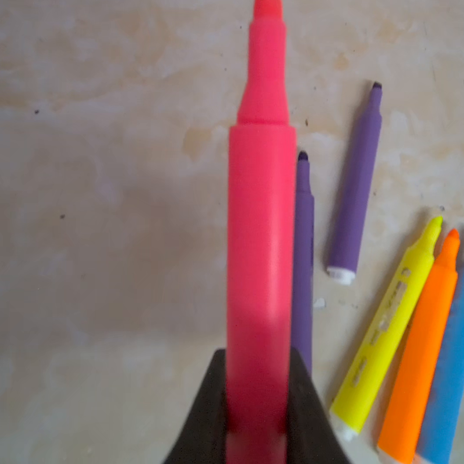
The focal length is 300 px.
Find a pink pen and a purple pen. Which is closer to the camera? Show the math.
Pink pen: pixel (256, 421), depth ≈ 6.6 cm
Purple pen: pixel (341, 268), depth ≈ 15.6 cm
Depths: 6.6 < 15.6
Closer to the camera: pink pen
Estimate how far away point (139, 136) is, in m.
0.167
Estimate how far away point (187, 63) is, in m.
0.183
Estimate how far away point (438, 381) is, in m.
0.153
